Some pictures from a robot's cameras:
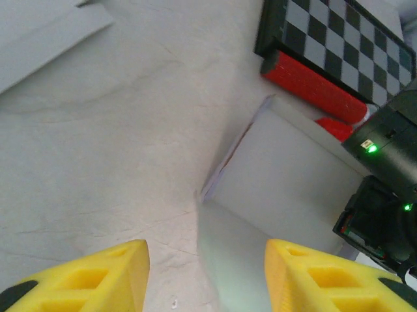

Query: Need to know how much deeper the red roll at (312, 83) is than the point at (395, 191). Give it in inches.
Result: 7.7
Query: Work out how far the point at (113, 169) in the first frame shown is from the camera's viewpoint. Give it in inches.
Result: 10.0
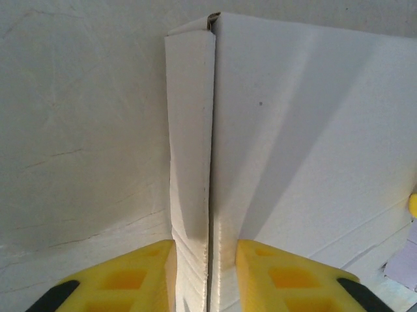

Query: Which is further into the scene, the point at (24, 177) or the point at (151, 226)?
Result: point at (151, 226)
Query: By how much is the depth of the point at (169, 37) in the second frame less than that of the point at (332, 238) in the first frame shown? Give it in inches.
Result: 9.2
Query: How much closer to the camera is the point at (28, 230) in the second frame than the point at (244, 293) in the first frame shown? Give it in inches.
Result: 8.4
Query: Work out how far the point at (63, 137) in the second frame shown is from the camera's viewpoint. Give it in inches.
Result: 3.3
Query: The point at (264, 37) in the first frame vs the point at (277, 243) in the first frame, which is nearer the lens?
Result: point at (277, 243) in the first frame
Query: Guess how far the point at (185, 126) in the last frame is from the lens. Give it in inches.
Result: 3.5
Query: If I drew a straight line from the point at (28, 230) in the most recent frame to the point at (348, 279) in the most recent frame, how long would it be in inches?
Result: 3.9
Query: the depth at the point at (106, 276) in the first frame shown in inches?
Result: 2.6
